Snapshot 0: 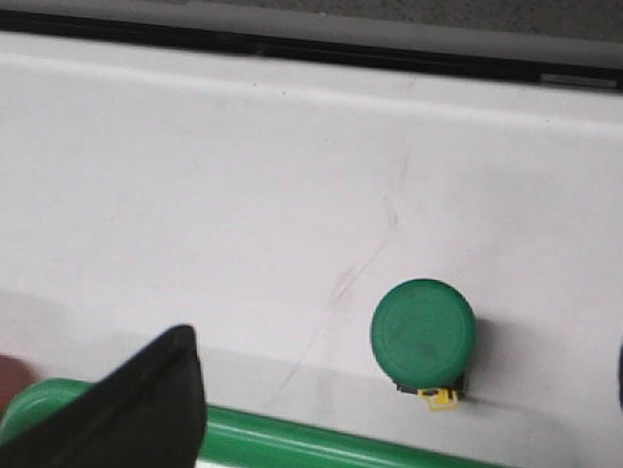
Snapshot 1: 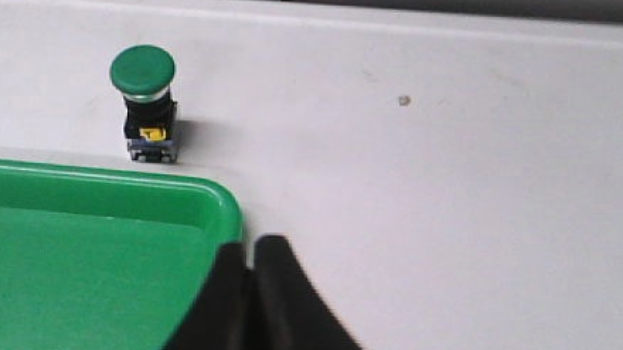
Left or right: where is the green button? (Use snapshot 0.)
Right.

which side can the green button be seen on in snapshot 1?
Left.

